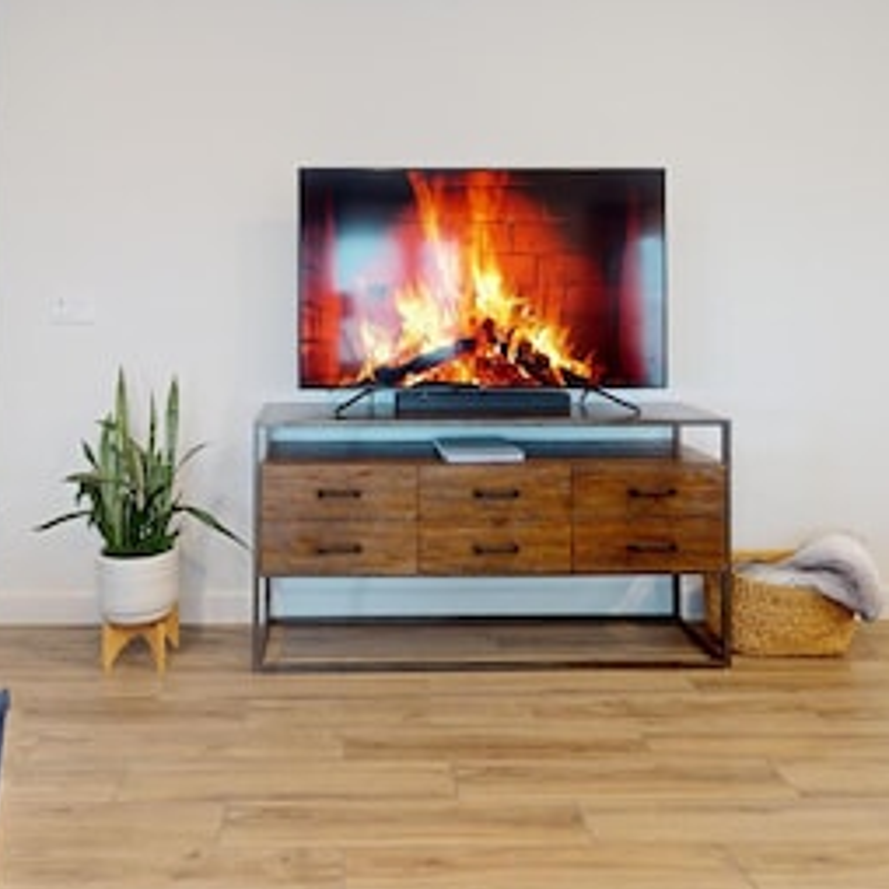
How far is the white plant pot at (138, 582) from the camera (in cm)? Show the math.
Edge pixels: (98, 586), (180, 586)
Real size ≈ 25.3 cm
Size in pixels = 180 − 98 = 82 px
Focal length ≈ 1030 px
Depth = focal length × real size ÷ size in pixels = 1030 × 25.3 ÷ 82 = 317.8 cm
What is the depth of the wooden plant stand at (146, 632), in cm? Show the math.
Edge pixels: (100, 639), (180, 639)
Real size ≈ 25.3 cm
Size in pixels = 180 − 100 = 80 px
Depth = focal length × real size ÷ size in pixels = 1030 × 25.3 ÷ 80 = 325.7 cm
